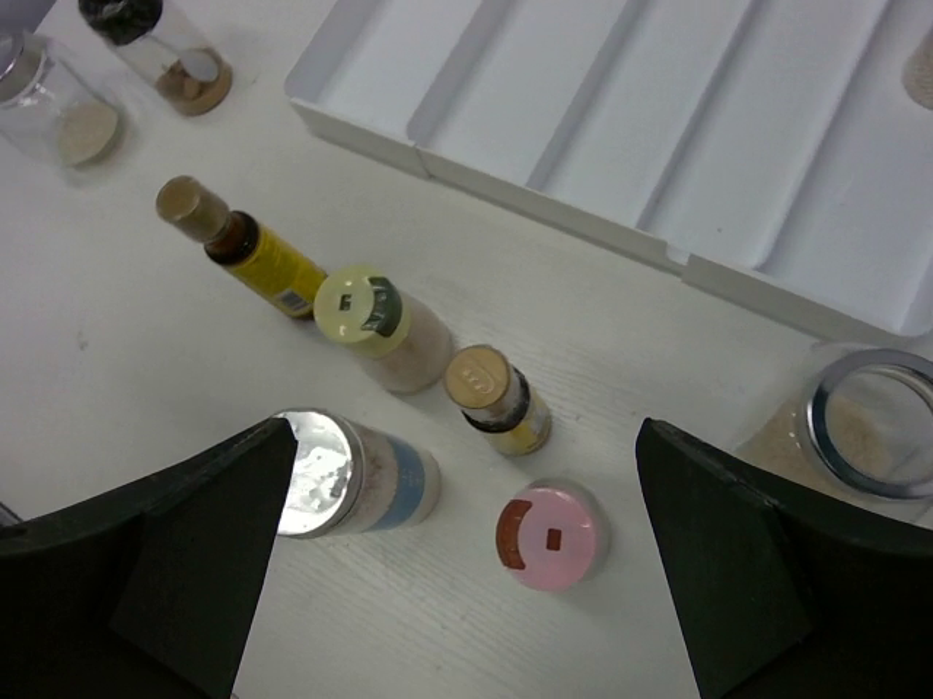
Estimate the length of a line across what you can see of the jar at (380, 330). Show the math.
Physical span ≈ 4.5 cm
Endpoints: (357, 356), (410, 298)
Apparent span = √((410 - 357)² + (356 - 298)²) = 79 px
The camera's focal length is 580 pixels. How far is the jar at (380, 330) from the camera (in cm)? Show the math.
Distance = focal length · physical span / apparent span = 580 · 4.5 / 79 = 33.0 cm
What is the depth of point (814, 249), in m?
0.372
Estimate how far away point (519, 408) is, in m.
0.278
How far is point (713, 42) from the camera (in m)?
0.423
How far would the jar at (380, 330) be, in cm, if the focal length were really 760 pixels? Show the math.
Distance = focal length · physical span / apparent span = 760 · 4.5 / 79 = 43.3 cm
